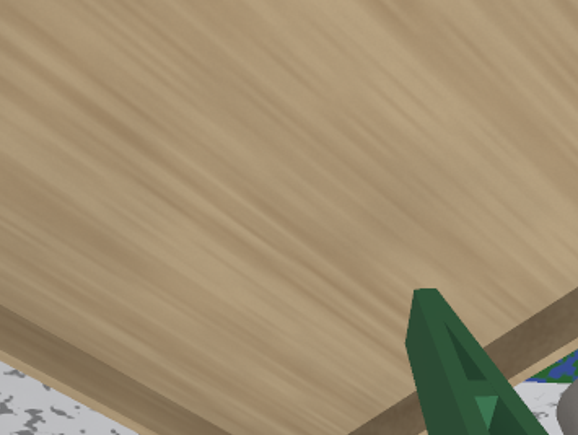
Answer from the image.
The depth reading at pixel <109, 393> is 24.8 cm.
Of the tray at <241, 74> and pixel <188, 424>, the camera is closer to the tray at <241, 74>.
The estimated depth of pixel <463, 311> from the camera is 25.0 cm.
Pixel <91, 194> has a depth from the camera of 21.0 cm.
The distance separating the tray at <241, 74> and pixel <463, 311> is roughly 11.7 cm.
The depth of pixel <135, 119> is 19.6 cm.
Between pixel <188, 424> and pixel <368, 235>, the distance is 10.3 cm.
